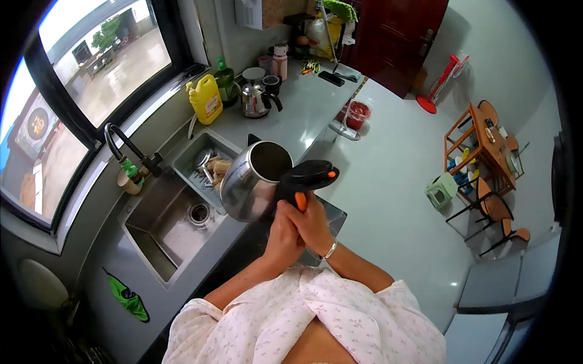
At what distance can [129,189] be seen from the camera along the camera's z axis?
2.209 feet

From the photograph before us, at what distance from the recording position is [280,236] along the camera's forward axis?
0.342m

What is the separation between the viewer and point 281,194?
1.114 ft

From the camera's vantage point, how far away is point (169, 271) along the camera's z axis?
26.06 inches

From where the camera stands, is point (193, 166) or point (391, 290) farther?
point (193, 166)

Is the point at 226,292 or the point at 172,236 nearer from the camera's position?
the point at 226,292

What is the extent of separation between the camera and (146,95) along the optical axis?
67.4cm

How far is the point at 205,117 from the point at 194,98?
0.433 ft

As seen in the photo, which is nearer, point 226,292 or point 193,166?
point 226,292

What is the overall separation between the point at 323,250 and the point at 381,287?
0.521 feet

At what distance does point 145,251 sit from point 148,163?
43.2cm

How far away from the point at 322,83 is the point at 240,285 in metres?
1.400

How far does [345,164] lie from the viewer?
1723mm

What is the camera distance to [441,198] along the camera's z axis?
1.440 meters

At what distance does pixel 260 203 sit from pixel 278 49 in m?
0.864

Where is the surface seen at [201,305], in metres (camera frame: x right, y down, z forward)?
(-0.154, 0.240, 0.269)

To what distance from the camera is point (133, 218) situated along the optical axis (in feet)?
2.166

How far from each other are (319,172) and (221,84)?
2.555ft

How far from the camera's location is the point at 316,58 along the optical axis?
108.2 cm

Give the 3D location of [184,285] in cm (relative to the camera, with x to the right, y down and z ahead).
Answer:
(-35.8, 38.5, 52.8)

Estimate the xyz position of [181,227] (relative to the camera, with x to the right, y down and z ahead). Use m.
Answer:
(-0.506, 0.241, 0.816)
